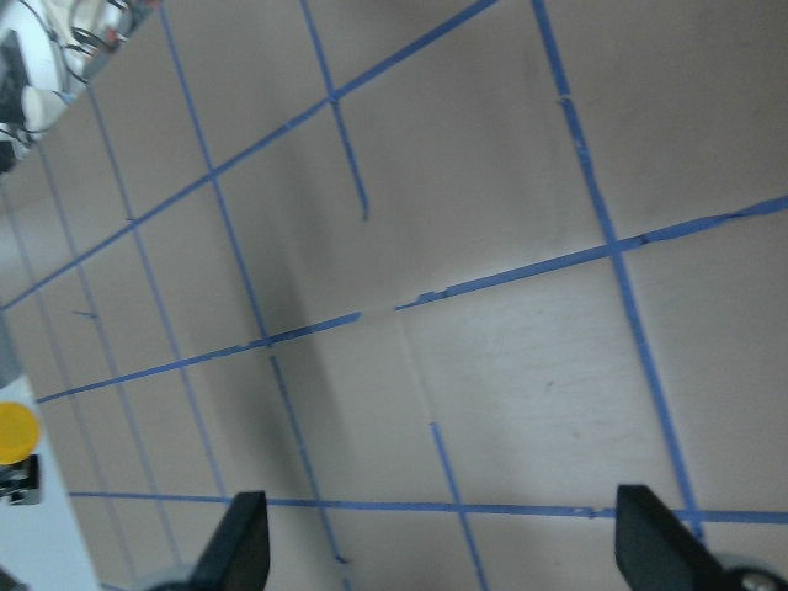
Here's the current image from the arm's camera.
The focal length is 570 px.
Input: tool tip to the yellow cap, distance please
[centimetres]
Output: Around 36 centimetres to the yellow cap.
